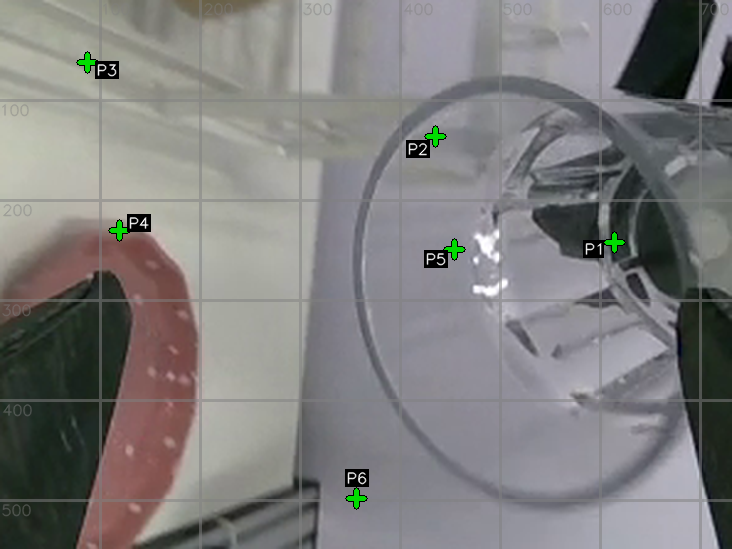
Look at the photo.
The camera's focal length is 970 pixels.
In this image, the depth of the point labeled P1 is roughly 20.3 centimeters.
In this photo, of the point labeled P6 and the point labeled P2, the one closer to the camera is the point labeled P2.
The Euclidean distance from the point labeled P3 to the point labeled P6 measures 52.1 centimeters.
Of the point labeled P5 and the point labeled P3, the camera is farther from the point labeled P3.
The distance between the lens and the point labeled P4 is 57.4 centimeters.
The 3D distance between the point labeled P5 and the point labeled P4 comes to 39.3 centimeters.
